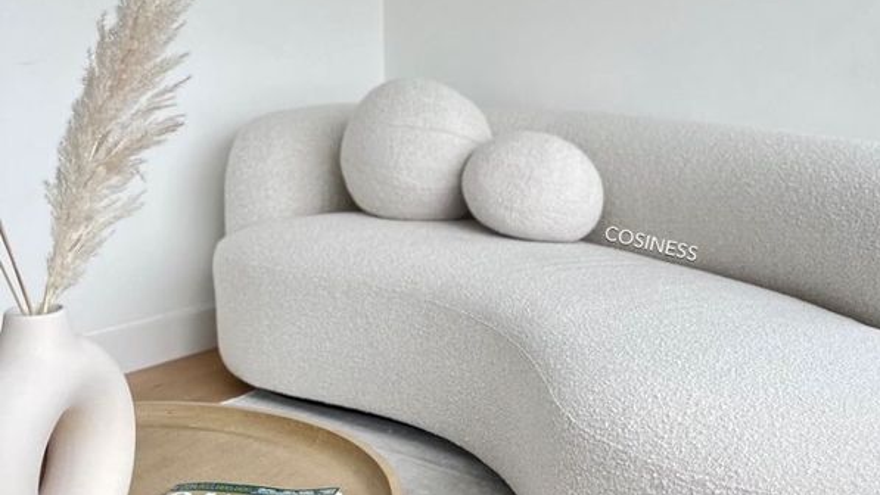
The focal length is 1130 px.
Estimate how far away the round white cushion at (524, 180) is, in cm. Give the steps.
Endpoints: (460, 187), (603, 187)
Physical span: about 33.3 cm
Span in pixels = 603 - 460 = 143 px
Depth = focal length * physical span / span in pixels = 1130 * 33.3 / 143 = 263.1 cm
